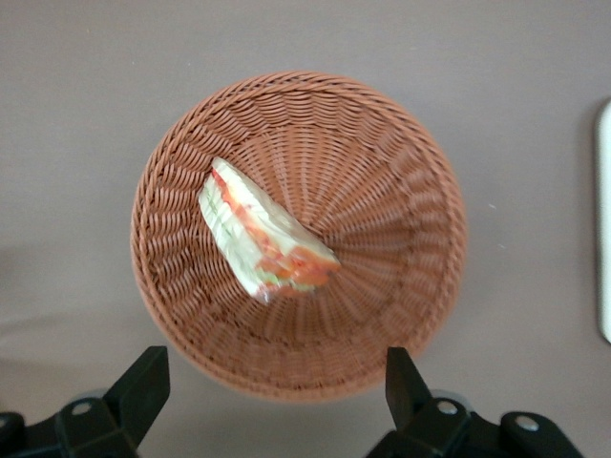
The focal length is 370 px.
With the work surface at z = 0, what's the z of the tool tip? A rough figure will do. Around 22 cm.
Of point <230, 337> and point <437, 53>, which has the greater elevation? Point <230, 337>.
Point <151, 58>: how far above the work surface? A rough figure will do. Around 0 cm.
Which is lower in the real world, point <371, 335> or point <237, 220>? Point <371, 335>.
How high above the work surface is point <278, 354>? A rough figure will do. Around 3 cm.
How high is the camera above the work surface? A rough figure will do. Around 37 cm.
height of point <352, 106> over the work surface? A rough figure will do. Around 4 cm.
